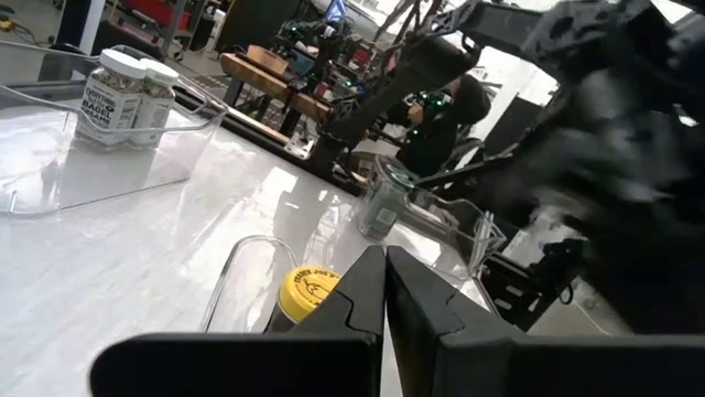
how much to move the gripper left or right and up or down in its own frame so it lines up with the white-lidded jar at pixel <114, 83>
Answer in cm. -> 28.5 cm to the left; 4.5 cm up.
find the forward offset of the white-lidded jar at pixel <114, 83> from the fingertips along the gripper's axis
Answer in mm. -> ~324 mm.
